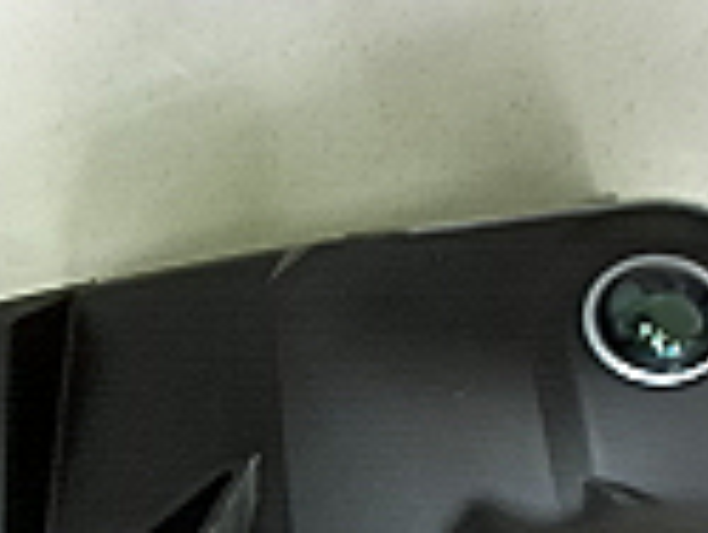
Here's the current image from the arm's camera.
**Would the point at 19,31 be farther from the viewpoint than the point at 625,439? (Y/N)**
Y

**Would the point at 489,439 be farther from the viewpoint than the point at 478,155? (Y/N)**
N

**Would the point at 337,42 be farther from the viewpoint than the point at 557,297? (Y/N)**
Y

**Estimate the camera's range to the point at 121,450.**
About 32.8 cm

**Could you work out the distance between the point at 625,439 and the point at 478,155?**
About 36.0 cm

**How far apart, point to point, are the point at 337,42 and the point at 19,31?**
About 47.3 cm

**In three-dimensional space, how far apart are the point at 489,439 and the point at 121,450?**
About 23.7 cm

